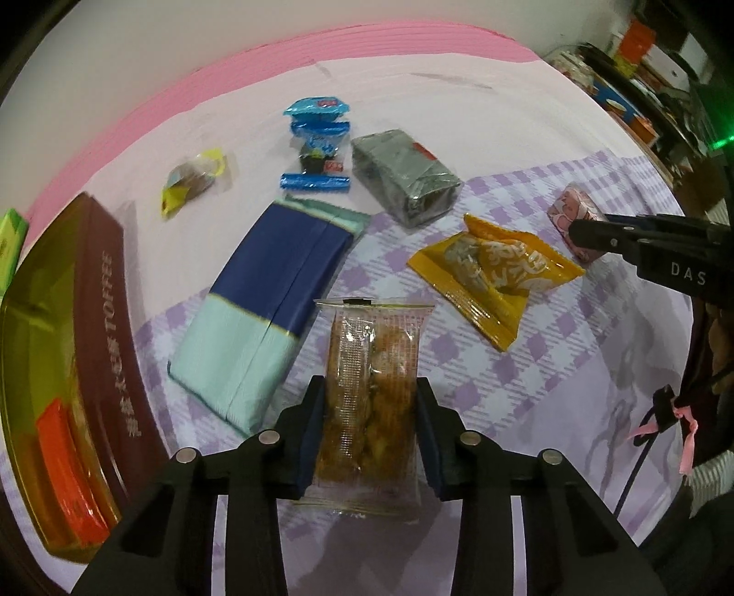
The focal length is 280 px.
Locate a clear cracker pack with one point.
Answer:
(372,394)

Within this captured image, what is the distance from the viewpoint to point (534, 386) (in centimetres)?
13.0

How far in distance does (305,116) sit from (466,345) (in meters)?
0.177

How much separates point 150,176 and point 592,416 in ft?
1.277

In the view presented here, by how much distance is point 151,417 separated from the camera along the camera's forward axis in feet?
0.392

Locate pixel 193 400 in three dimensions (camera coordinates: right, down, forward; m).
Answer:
(-0.094, 0.049, 0.126)

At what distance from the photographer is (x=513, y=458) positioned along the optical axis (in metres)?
0.066

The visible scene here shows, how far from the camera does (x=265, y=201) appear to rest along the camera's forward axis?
16.7cm

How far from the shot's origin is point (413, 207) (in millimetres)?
137

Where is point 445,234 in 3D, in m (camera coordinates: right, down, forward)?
(0.045, -0.044, 0.158)

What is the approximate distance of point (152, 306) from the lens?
14.2 cm

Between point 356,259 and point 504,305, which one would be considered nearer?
point 504,305

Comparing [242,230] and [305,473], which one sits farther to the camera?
[242,230]

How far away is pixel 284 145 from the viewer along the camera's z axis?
0.186 meters

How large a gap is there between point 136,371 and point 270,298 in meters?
0.104

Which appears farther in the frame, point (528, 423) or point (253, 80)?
point (253, 80)

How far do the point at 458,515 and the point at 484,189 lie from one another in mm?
202

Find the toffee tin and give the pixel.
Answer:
[115,321]

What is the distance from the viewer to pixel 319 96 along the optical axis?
212mm
